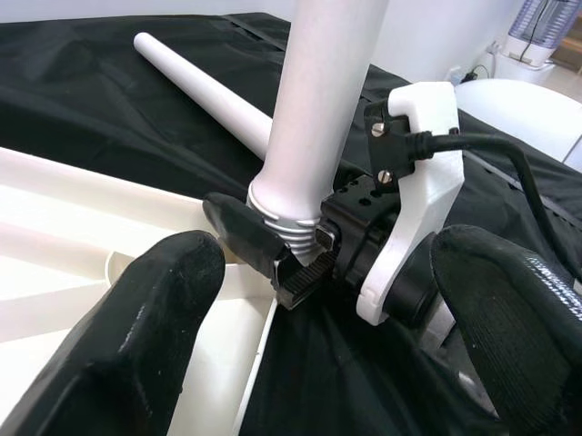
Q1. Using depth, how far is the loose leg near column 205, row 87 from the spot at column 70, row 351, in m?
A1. 0.272 meters.

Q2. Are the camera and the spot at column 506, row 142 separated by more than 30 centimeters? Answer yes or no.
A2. No.

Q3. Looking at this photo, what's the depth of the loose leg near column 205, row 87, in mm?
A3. 295 millimeters.

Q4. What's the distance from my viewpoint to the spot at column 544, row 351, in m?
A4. 0.061 meters.

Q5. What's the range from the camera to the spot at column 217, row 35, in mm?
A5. 506 millimeters.

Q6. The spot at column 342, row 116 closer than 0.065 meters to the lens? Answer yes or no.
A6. No.

